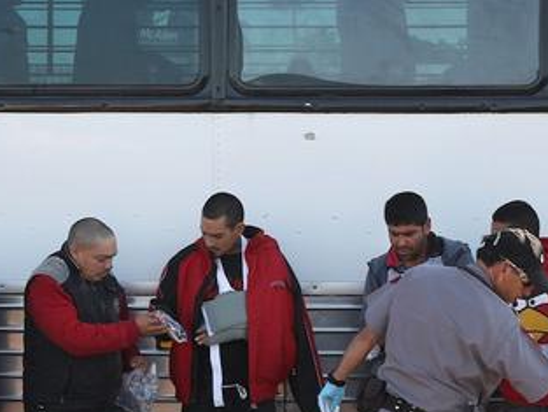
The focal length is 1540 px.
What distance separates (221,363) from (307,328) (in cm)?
43

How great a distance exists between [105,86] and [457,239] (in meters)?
1.83

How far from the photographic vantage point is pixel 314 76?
727 cm

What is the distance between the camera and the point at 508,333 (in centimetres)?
537

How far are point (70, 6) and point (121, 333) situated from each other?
1.62 m

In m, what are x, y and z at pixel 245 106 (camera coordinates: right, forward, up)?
(-0.13, 7.27, 0.47)

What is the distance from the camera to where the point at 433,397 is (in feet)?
17.8

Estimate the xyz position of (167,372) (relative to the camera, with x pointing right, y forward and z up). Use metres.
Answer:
(-0.51, 7.38, -0.80)

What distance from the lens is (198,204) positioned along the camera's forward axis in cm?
734

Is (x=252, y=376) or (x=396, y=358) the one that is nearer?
(x=396, y=358)

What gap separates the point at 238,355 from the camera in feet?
22.9

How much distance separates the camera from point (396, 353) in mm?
5498

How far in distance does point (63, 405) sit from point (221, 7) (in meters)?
2.00

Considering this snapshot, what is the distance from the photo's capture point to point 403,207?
6.81 m

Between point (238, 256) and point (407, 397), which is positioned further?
point (238, 256)

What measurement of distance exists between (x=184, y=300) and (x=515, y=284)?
1994 mm

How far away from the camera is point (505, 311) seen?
540cm

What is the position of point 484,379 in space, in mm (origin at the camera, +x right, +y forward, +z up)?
(750, 5490, -619)

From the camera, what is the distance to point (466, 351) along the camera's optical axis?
5.40m

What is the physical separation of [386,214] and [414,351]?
1497 mm
